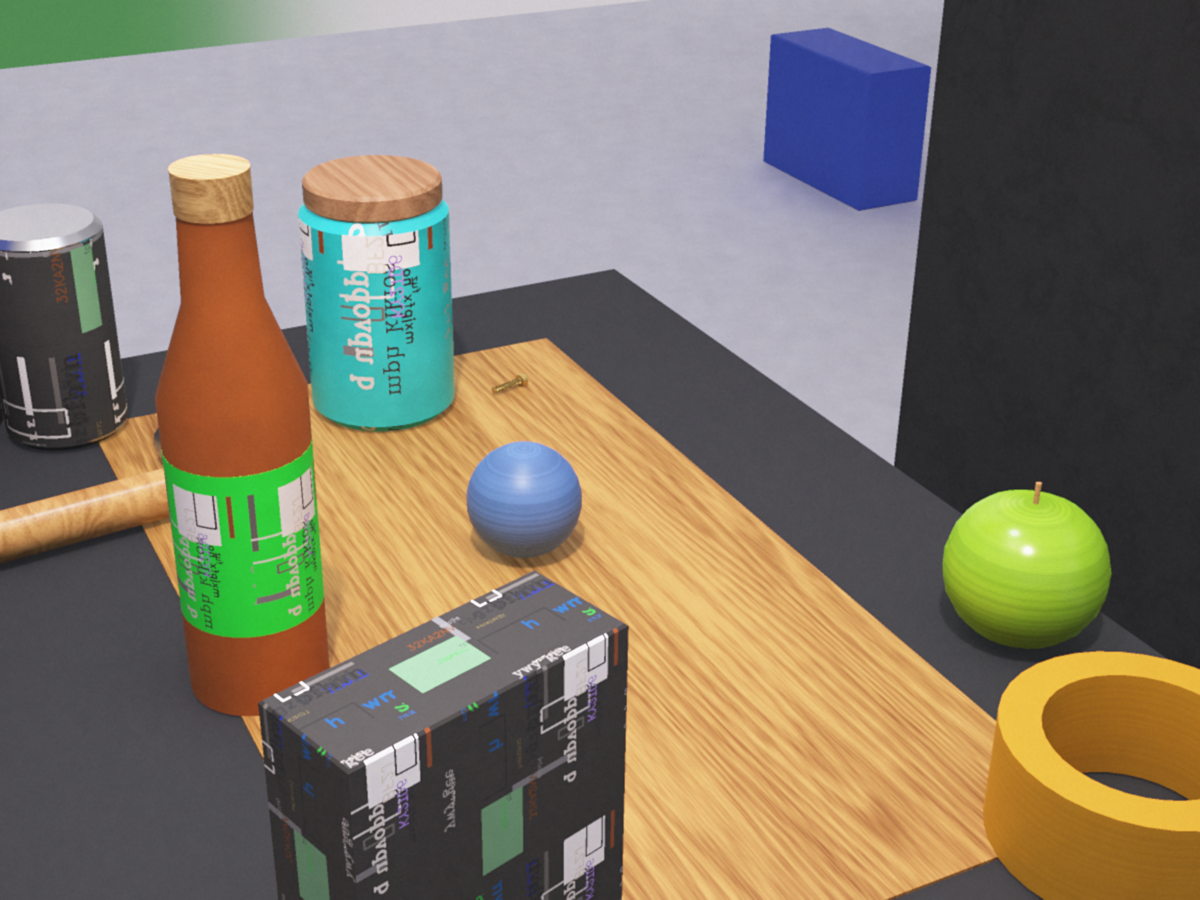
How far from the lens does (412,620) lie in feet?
2.50

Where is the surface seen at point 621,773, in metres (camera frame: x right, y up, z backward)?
(0.006, -0.093, -0.476)

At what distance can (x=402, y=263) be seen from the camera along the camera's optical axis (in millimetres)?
883

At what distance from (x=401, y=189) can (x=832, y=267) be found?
2.79 meters

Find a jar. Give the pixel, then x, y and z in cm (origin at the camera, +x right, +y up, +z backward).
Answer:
(377, 291), at (-11.9, 8.5, -88.6)

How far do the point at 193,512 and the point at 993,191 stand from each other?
2.438 ft

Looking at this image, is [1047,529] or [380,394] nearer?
[1047,529]

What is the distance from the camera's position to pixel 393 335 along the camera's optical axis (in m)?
0.90

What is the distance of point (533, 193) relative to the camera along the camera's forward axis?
399.9 centimetres

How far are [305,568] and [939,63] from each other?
0.75 meters

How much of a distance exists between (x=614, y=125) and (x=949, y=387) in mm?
3321

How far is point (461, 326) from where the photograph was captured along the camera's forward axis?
106.8cm

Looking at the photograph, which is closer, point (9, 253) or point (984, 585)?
point (984, 585)

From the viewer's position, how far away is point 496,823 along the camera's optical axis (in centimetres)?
44.3

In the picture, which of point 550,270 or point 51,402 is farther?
point 550,270

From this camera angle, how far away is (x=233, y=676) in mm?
689

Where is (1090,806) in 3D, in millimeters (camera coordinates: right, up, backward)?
(172, -125, -579)

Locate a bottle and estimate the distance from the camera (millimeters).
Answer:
(237, 456), 641 millimeters

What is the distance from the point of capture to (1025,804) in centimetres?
60.1
